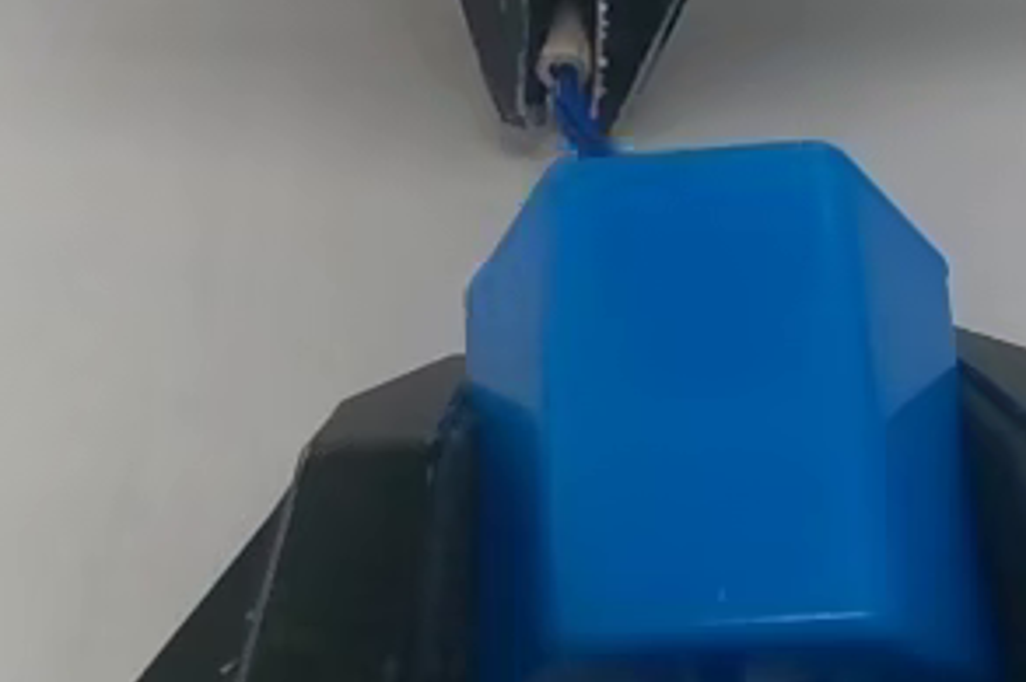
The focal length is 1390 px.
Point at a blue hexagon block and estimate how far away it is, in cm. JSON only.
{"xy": [726, 438], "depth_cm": 7.5}
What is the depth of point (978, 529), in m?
0.080
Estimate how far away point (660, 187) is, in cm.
8.4
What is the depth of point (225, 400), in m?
0.107
